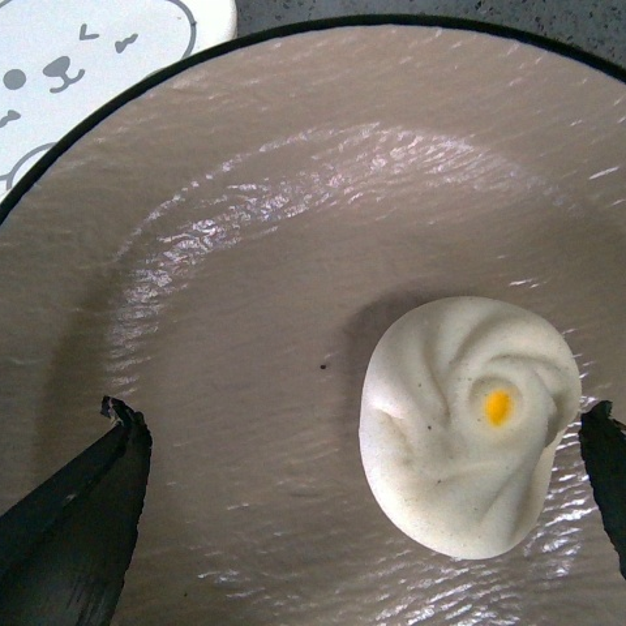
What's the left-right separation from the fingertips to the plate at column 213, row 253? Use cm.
That's 4 cm to the left.
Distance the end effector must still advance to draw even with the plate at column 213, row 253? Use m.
Looks like 0.06 m.
